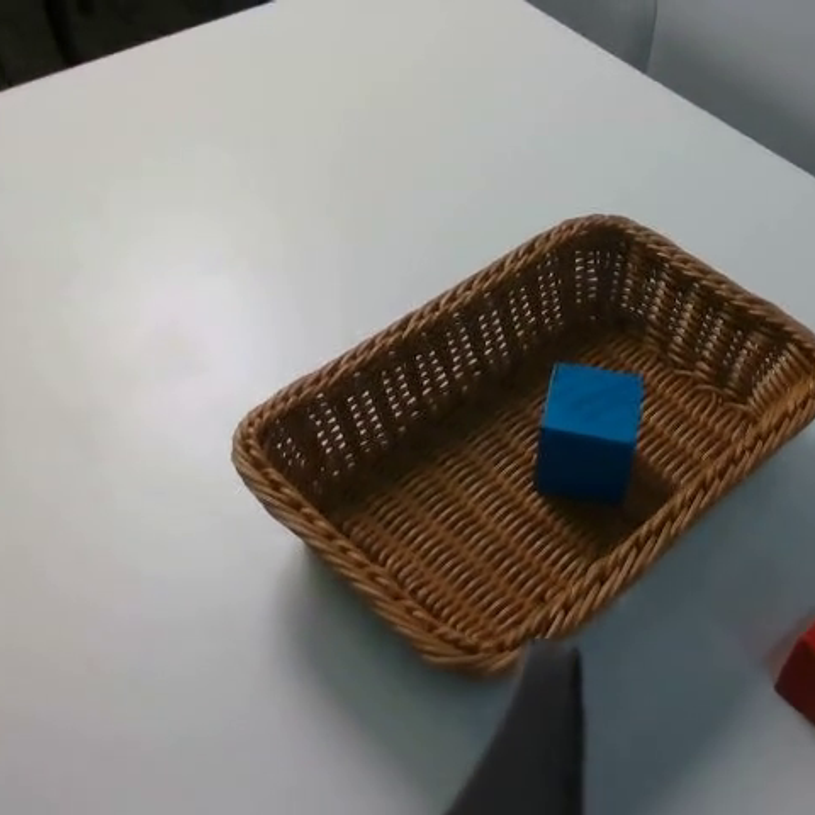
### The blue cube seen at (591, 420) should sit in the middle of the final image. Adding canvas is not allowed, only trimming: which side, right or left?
left

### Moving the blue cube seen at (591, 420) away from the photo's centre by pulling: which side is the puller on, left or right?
right

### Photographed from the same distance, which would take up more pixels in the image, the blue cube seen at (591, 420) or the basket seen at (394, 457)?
the basket

